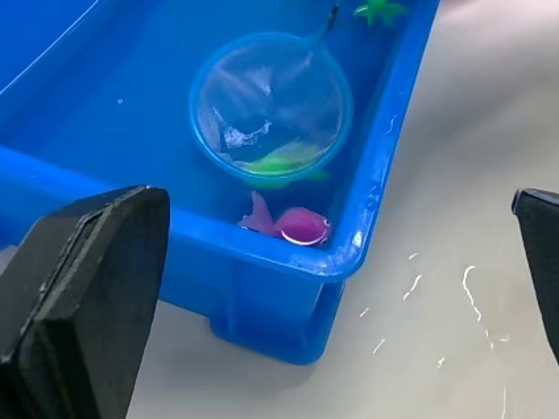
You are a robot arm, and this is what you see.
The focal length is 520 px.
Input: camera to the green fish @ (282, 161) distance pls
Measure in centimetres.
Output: I'd estimate 24.3 cm.
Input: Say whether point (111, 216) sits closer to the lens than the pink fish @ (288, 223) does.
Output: yes
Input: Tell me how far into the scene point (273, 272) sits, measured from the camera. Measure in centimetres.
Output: Close to 17.1 cm.
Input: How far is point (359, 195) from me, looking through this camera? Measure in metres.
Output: Looks like 0.184 m.
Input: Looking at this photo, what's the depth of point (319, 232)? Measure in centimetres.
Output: Roughly 23.5 cm.
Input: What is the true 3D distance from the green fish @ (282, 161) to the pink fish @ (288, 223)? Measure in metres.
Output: Straight line: 0.030 m.
